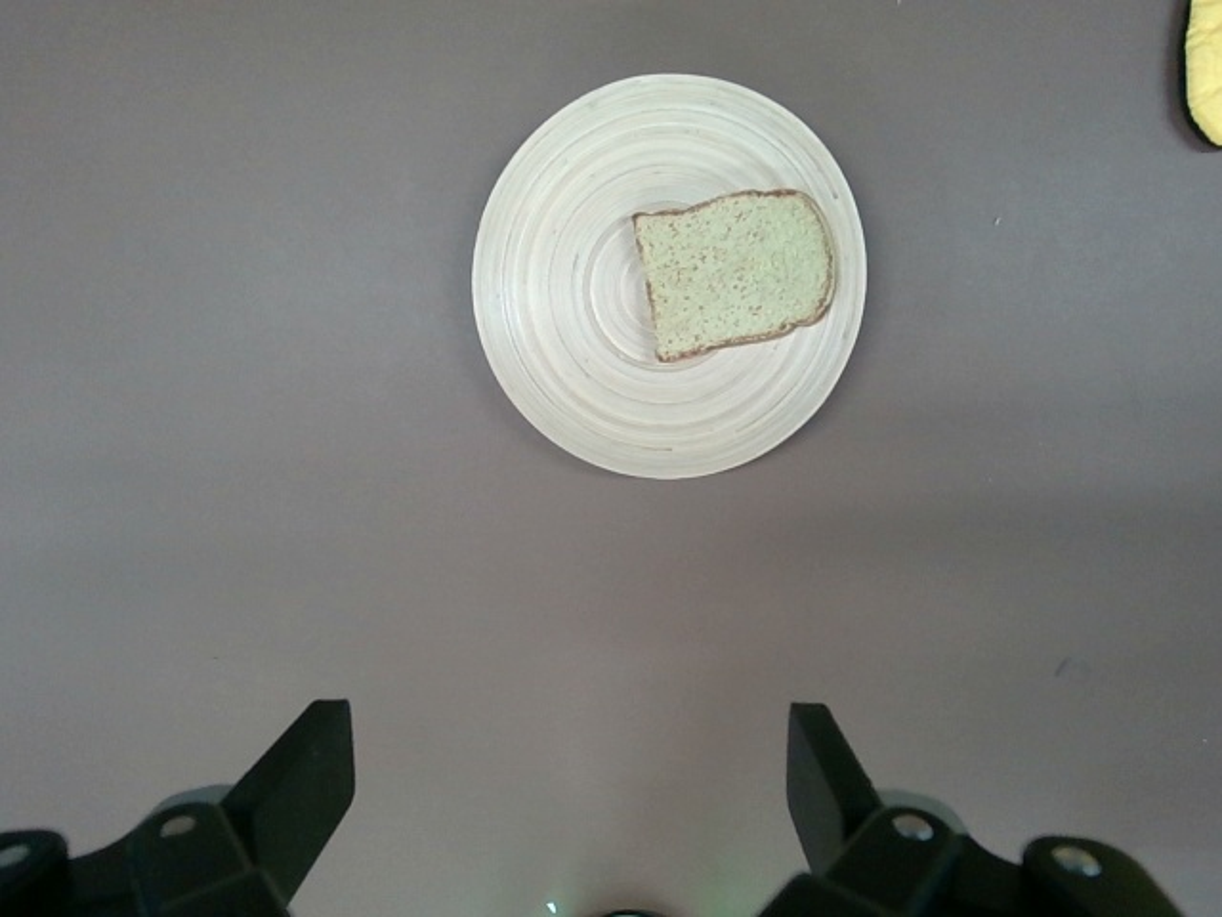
Does the bread at pixel (x=739, y=266) have a width larger than 10in?
a: No
b: Yes
-> a
Could you tell me whether the plate would fit into a gap 20in wide?
a: No
b: Yes
-> b
